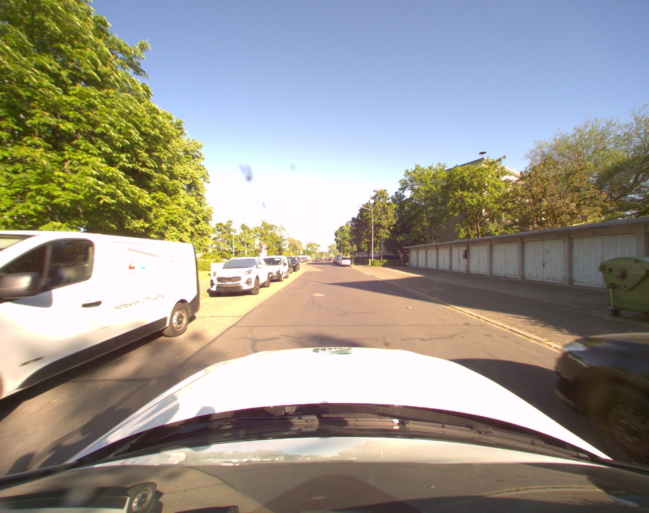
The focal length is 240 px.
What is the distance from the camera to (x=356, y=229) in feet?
135

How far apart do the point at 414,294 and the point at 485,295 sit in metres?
2.60

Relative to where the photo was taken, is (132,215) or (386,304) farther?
(132,215)

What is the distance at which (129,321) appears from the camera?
143 inches

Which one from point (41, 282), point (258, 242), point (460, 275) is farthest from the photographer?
point (258, 242)

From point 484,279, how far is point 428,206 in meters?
27.0

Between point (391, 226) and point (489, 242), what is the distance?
20.0 meters

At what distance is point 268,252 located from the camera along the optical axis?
189 ft

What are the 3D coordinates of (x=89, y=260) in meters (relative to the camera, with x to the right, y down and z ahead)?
(-3.37, 0.08, 3.41)

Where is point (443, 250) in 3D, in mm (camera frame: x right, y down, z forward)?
(11858, -445, 25218)

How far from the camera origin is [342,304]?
7.77 m

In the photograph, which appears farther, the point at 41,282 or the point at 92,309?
the point at 92,309

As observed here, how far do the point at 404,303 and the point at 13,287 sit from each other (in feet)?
26.5

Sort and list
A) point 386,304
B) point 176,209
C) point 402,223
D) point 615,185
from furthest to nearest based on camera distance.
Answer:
point 402,223
point 615,185
point 176,209
point 386,304

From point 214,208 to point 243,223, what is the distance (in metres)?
28.3

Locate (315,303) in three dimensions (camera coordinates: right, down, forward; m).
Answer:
(-0.44, 1.58, 7.96)

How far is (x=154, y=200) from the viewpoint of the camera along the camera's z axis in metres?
10.1

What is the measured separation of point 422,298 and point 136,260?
28.2ft

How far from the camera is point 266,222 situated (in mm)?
57006

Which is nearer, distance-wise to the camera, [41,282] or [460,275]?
[41,282]

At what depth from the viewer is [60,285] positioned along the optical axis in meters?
2.68

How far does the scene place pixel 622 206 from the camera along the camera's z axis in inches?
984

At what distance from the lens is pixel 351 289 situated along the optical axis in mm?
11403
